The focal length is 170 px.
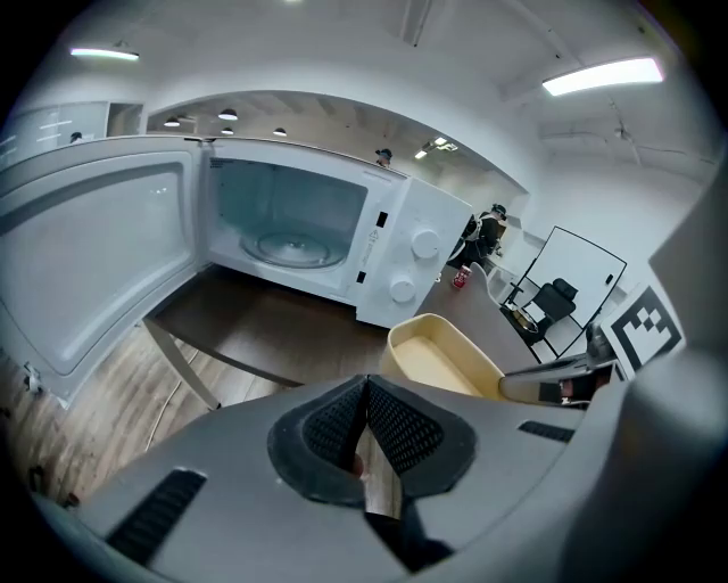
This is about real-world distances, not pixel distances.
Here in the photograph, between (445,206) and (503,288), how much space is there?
3271 mm

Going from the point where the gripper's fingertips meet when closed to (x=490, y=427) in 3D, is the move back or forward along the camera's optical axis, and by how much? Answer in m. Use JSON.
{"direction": "back", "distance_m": 0.066}

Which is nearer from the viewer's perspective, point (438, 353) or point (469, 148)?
point (438, 353)

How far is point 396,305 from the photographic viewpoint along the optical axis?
0.935 ft

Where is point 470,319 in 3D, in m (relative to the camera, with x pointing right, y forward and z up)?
(0.335, 0.490, -0.091)

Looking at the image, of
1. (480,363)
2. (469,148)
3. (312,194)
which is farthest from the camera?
(469,148)

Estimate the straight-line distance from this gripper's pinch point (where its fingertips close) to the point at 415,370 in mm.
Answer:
105

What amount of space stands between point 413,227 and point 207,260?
0.389m

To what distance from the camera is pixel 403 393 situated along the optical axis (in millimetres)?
78

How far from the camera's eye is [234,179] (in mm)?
277

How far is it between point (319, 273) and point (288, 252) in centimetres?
10.6

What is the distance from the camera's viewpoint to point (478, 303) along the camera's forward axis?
626 millimetres

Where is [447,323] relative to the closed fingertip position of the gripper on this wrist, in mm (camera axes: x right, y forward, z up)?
(104, 107, 8)

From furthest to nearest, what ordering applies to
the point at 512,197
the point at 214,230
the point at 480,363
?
the point at 512,197 → the point at 214,230 → the point at 480,363

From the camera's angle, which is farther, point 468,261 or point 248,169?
point 468,261

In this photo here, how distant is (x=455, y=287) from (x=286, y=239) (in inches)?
25.59

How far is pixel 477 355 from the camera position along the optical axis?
7.35 inches

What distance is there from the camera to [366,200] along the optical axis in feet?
0.748

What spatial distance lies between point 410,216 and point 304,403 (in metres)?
0.220

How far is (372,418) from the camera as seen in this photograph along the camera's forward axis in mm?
93

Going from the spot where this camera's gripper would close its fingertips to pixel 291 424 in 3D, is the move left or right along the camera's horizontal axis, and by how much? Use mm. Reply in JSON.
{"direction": "left", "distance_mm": 35}

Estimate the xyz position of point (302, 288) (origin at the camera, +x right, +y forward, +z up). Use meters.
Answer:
(-0.119, 0.317, 0.004)

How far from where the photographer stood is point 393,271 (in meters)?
0.251

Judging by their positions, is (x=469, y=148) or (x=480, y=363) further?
(x=469, y=148)

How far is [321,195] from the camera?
444 millimetres

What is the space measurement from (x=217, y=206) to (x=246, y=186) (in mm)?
112

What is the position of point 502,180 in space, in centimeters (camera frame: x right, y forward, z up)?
(276.6, 255.0, 222.0)
